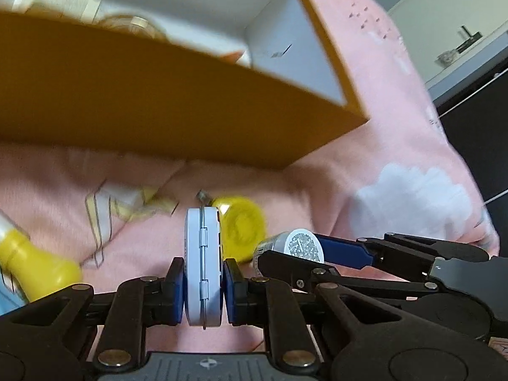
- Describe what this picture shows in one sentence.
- A black robotic gripper holds a slim, pale hinged case above pink patterned fabric, with yellow objects and a large open box nearby.
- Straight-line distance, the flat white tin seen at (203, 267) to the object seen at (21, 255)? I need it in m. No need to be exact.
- 0.10 m
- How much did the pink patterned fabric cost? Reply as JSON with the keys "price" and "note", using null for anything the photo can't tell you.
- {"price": null, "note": "The photo does not show what the fabric cost."}
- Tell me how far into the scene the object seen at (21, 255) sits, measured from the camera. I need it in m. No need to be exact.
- 0.15 m
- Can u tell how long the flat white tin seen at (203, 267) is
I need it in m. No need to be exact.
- 0.05 m
